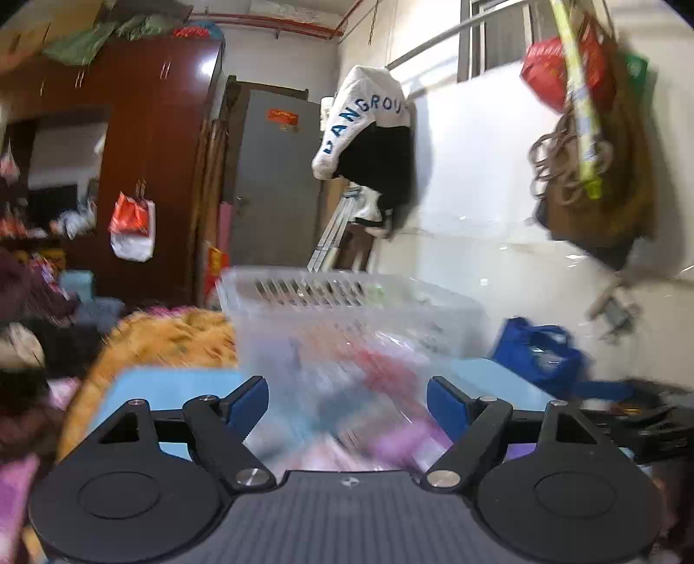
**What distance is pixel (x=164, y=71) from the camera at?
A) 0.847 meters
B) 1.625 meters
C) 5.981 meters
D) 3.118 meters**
B

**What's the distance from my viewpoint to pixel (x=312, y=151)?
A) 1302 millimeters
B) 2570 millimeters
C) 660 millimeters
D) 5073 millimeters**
B

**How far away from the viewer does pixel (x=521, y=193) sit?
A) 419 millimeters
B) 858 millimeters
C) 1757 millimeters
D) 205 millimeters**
B

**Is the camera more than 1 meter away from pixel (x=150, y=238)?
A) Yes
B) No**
A

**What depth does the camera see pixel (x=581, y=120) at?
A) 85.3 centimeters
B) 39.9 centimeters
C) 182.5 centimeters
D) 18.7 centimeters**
B

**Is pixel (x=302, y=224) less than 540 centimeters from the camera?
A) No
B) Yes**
B

